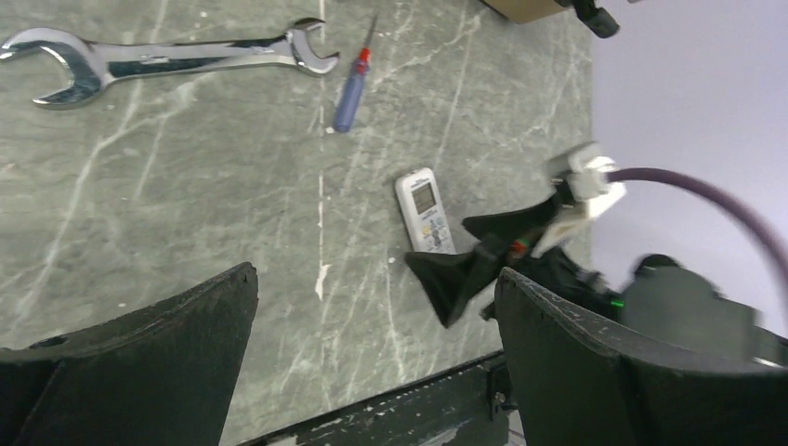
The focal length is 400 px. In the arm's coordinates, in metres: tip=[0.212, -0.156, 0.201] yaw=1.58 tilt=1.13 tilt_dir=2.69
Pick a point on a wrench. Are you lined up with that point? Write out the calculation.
Wrench: pixel (102, 64)
Spot straight below the gripper: (200, 258)
Gap right in the image ≈ -0.066 m
Gap up in the image ≈ 0.119 m
Image right, in the arm's axes = (cos(yaw), sin(yaw)) = (cos(1.58), sin(1.58)) = (-0.009, 1.000)
Image up, in the arm's axes = (-sin(yaw), cos(yaw)) = (-1.000, -0.009)
Move = gap right * image right + gap up * image up = -0.066 * (-0.009, 1.000) + 0.119 * (-1.000, -0.009) = (-0.118, -0.067) m
Goal = tip + move = (0.212, -0.156) + (-0.118, -0.067) = (0.094, -0.223) m
Length of the move = sqrt((-0.118)^2 + (-0.067)^2) = 0.136 m
Lined up (within 0.02 m)? 0.136 >= 0.02, so no
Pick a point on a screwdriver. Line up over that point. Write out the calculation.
Screwdriver: pixel (354, 84)
Spot straight below the gripper: (200, 258)
Gap right in the image ≈ 0.121 m
Gap up in the image ≈ 0.159 m
Image right, in the arm's axes = (cos(yaw), sin(yaw)) = (cos(1.58), sin(1.58)) = (-0.009, 1.000)
Image up, in the arm's axes = (-sin(yaw), cos(yaw)) = (-1.000, -0.009)
Move = gap right * image right + gap up * image up = 0.121 * (-0.009, 1.000) + 0.159 * (-1.000, -0.009) = (-0.160, 0.120) m
Goal = tip + move = (0.212, -0.156) + (-0.160, 0.120) = (0.052, -0.036) m
Length of the move = sqrt((-0.160)^2 + 0.120^2) = 0.200 m
Already lined up (within 0.02 m)? 0.200 >= 0.02, so no
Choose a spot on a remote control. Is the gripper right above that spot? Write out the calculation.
Remote control: pixel (419, 202)
Spot straight below the gripper: (200, 258)
Gap right in the image ≈ 0.205 m
Gap up in the image ≈ 0.057 m
Image right, in the arm's axes = (cos(yaw), sin(yaw)) = (cos(1.58), sin(1.58)) = (-0.009, 1.000)
Image up, in the arm's axes = (-sin(yaw), cos(yaw)) = (-1.000, -0.009)
Move = gap right * image right + gap up * image up = 0.205 * (-0.009, 1.000) + 0.057 * (-1.000, -0.009) = (-0.059, 0.204) m
Goal = tip + move = (0.212, -0.156) + (-0.059, 0.204) = (0.153, 0.048) m
Length of the move = sqrt((-0.059)^2 + 0.204^2) = 0.212 m
Lined up (within 0.02 m)? 0.212 >= 0.02, so no
